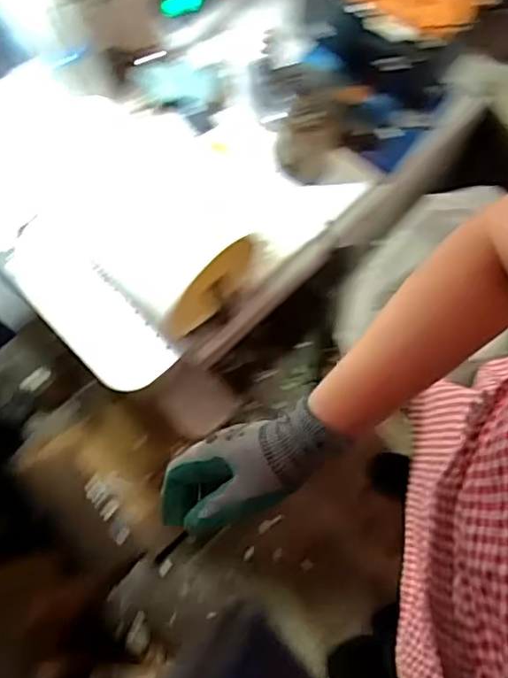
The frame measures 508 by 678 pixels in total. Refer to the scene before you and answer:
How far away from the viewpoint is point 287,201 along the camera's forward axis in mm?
1048

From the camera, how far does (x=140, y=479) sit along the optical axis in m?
1.597

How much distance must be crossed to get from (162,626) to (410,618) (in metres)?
0.861

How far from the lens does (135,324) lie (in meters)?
0.929

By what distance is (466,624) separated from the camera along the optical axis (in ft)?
1.333

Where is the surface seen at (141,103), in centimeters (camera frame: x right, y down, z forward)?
(-18.7, -39.0, 99.7)

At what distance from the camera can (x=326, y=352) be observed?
5.528ft

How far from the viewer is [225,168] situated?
103.5 centimetres

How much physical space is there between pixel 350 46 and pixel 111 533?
1.237m

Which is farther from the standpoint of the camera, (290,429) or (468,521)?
(290,429)

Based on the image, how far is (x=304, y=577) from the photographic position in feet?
4.689

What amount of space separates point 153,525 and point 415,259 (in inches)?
36.88

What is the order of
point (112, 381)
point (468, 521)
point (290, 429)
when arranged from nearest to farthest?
point (468, 521) < point (290, 429) < point (112, 381)

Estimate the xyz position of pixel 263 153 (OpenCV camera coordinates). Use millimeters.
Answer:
(15, -306, 999)

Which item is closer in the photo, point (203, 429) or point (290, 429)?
point (290, 429)

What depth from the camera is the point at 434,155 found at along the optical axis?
3.320ft

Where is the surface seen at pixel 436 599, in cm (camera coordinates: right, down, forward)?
(15.7, 22.3, 54.2)

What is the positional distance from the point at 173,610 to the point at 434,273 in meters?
1.226

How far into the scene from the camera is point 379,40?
87.5 cm

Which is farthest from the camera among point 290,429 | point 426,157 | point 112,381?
point 426,157

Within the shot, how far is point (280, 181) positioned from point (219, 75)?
20.1 centimetres

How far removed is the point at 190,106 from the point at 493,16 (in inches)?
19.84

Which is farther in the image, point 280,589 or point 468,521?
point 280,589
